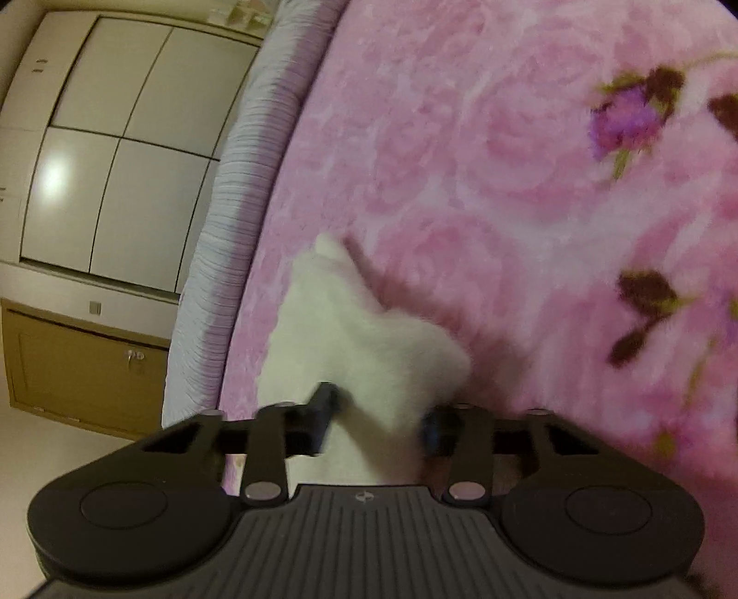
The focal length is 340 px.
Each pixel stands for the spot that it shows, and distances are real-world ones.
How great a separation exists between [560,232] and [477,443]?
11.0 centimetres

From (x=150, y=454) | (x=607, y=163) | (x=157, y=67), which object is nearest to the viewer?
(x=150, y=454)

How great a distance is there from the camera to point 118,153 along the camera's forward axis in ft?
4.595

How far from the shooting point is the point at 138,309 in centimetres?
174.4

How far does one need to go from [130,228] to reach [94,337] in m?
0.718

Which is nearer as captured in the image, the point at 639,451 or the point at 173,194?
the point at 639,451

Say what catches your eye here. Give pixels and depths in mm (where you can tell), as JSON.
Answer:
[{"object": "brown cabinet", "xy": [83, 369], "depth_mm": 1638}, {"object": "garment", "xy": [364, 336]}]

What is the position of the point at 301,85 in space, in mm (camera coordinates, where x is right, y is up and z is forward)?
(-157, 528, 646)

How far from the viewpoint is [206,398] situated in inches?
31.81

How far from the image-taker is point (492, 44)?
7.38 inches

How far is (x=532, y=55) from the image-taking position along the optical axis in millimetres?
154

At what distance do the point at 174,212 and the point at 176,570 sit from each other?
6.769 feet

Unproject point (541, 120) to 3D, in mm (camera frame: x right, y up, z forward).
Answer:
(94, 108, 149)

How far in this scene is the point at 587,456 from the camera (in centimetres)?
6.1

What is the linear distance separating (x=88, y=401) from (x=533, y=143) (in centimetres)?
262.8

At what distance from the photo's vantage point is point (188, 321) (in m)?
0.907

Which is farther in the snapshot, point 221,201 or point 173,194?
point 173,194

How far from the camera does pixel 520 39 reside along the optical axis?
0.163 meters
